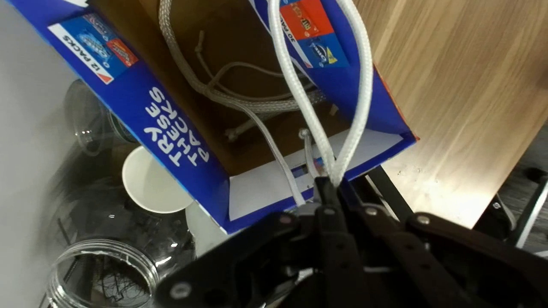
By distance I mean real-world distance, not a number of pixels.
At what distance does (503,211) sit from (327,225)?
1.66 m

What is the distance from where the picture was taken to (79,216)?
1.285 feet

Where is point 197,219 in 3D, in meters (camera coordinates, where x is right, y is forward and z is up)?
(-0.088, 0.355, -0.072)

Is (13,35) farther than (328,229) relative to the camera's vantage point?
Yes

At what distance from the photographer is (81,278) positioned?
1.152 feet

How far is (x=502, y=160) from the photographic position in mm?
506

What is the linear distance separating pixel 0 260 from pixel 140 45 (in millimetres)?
264

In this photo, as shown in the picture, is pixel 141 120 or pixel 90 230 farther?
pixel 90 230

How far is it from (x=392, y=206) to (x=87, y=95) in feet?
1.37

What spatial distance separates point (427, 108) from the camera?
466 mm

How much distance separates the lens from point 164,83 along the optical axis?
298 mm

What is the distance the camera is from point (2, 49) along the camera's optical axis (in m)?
0.25

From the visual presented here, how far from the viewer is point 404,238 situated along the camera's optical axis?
102 mm

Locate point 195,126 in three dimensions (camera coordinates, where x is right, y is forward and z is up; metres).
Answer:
(-0.079, 0.309, 0.029)

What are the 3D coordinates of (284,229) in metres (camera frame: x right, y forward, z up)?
(0.003, 0.114, -0.027)

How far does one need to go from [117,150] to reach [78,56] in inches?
8.82

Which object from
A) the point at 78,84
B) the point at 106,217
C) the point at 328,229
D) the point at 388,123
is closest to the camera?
the point at 328,229

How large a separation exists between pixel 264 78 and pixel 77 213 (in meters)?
0.29

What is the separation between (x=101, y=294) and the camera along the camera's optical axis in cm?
35.5

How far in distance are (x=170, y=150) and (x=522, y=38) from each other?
0.49 meters

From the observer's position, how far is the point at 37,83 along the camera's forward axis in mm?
301

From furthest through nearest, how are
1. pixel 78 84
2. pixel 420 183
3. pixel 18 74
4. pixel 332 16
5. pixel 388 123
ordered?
pixel 420 183, pixel 78 84, pixel 18 74, pixel 388 123, pixel 332 16

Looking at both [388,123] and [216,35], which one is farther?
[216,35]
